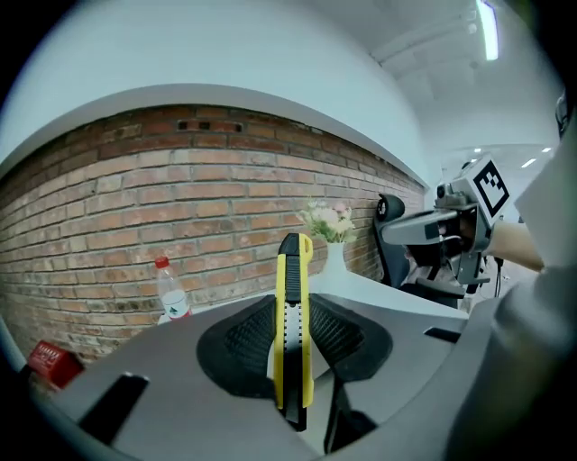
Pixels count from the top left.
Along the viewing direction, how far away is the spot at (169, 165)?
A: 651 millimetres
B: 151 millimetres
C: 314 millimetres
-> C
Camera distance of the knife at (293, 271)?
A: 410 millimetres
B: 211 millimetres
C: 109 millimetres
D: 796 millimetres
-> C
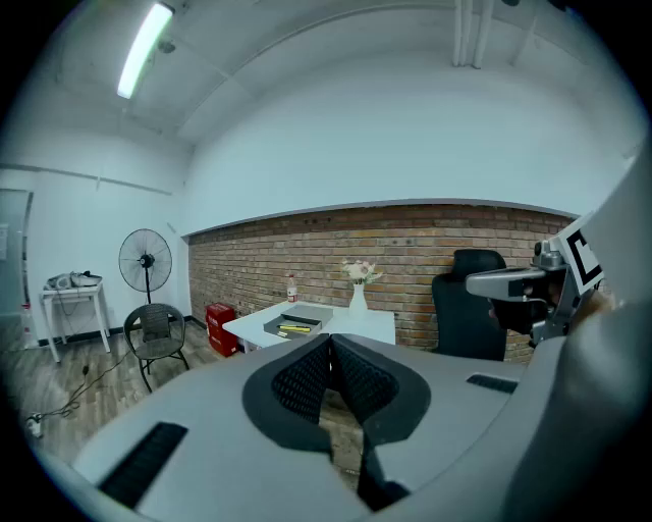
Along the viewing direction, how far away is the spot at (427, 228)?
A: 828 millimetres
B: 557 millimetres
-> A
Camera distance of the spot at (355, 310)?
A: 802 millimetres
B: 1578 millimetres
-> A
